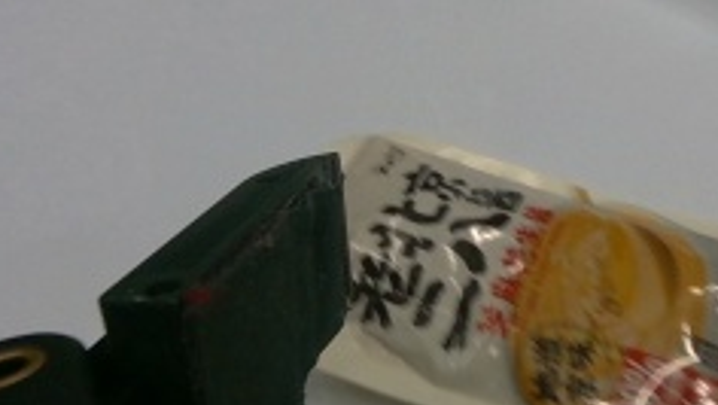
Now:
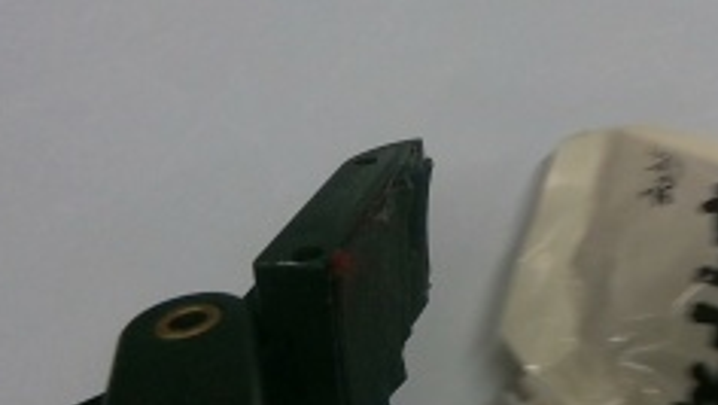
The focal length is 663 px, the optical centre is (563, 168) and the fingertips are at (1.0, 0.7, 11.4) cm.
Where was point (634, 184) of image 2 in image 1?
[371, 162]
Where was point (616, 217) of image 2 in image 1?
[349, 180]
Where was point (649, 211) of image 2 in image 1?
[372, 177]
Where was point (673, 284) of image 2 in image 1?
[367, 214]
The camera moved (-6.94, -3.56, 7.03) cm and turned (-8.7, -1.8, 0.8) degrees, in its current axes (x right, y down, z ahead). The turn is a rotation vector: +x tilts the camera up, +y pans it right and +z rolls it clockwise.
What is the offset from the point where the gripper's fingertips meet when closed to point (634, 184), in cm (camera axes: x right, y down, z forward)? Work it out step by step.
In image 1: (371, 162)
Lens distortion: small
Without the rotation = (371, 162) rotated by (8.7, 1.8, -0.8) degrees = (390, 63)
Shift in x = 390 − 634 = -244 px
Pixels from centre = 390 − 563 = -173 px
Depth = (focal length × move right − pixels from centre × move ahead) ÷ shift = (663 × (-6.94) − (-173) × 7.03) ÷ (-244) = (-4601.22 − (-1216.19)) ÷ (-244) = -3385.03 ÷ (-244) = 13.9 cm
Right of the camera = (x − centre x) × depth ÷ focal length = (634 − 563) × 13.9 ÷ 663 = 1.5 cm
Down from the camera = (y − centre y) × depth ÷ focal length = (184 − 168) × 13.9 ÷ 663 = 0.3 cm
Offset = (right, down, depth) − fingertips = (1.5, 0.3, 13.9) − (1.0, 0.7, 11.4) = (0.5, -0.4, 2.5) cm
Between the fingers? no
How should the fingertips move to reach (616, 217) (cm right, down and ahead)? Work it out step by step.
In image 1: (349, 180)
Lens distortion: small
Without the rotation = (349, 180) rotated by (8.7, 1.8, -0.8) degrees = (370, 82)
Shift in x = 370 − 616 = -246 px
Pixels from centre = 370 − 563 = -193 px
Depth = (focal length × move right − pixels from centre × move ahead) ÷ shift = (663 × (-6.94) − (-193) × 7.03) ÷ (-246) = (-4601.22 − (-1356.79)) ÷ (-246) = -3244.43 ÷ (-246) = 13.2 cm
Right of the camera = (x − centre x) × depth ÷ focal length = (616 − 563) × 13.2 ÷ 663 = 1.1 cm
Down from the camera = (y − centre y) × depth ÷ focal length = (217 − 168) × 13.2 ÷ 663 = 1.0 cm
Offset = (right, down, depth) − fingertips = (1.1, 1.0, 13.2) − (1.0, 0.7, 11.4) = (0.1, 0.3, 1.8) cm
Between the fingers? no
